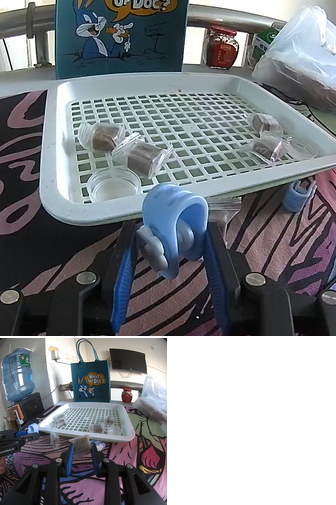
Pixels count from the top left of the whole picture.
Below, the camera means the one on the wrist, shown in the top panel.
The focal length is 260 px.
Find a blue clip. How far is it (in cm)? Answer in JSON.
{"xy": [172, 216], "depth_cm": 9.9}
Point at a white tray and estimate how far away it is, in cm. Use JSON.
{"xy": [326, 157], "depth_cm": 23.2}
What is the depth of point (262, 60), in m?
0.507
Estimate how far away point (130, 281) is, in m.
0.090
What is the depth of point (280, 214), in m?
0.214
